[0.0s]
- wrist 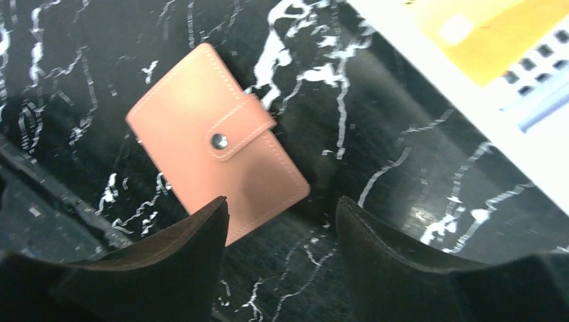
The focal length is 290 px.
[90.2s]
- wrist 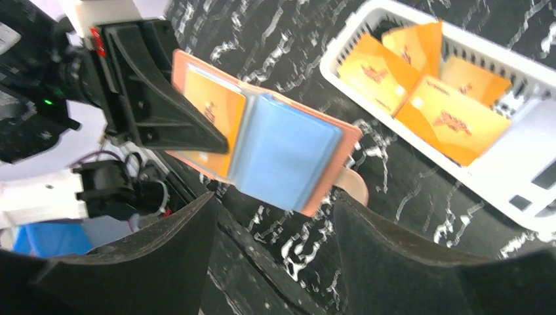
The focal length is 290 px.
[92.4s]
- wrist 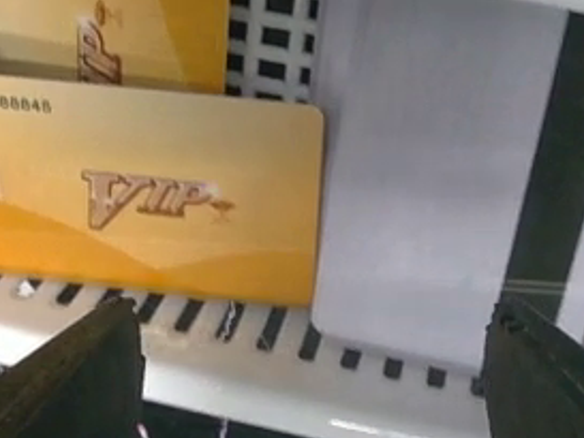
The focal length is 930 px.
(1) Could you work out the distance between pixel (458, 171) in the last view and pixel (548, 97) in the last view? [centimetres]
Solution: Approx. 2.3 cm.
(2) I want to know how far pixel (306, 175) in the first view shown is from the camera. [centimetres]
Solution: Approx. 17.6 cm.
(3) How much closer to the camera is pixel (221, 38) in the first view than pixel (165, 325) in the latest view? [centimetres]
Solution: 4.2 cm.
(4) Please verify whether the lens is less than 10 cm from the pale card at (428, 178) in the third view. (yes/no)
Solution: No.
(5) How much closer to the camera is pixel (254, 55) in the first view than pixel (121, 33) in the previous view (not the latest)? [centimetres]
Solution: 2.6 cm.
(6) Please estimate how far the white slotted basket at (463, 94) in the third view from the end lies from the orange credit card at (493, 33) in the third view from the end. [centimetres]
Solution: Approx. 3.1 cm.
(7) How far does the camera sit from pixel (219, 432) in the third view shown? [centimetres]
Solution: Approx. 26.2 cm.
